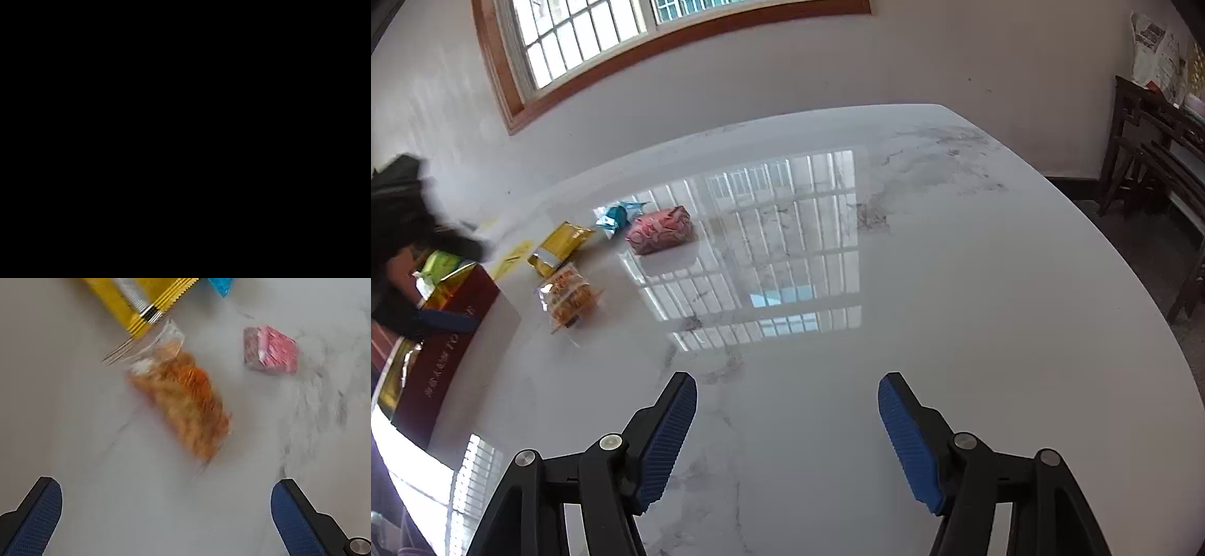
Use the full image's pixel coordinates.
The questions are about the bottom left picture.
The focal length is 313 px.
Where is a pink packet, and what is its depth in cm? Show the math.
Pixel: (268, 350)
Opposite edges: (268, 372), (272, 327)
Size in the image = √((272 − 268)² + (372 − 327)²) = 45 px
Real size ≈ 3.6 cm
Depth = focal length × real size ÷ size in the image = 313 × 3.6 ÷ 45 = 25.0 cm
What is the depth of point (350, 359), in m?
0.372
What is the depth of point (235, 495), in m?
0.230
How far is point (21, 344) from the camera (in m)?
0.155
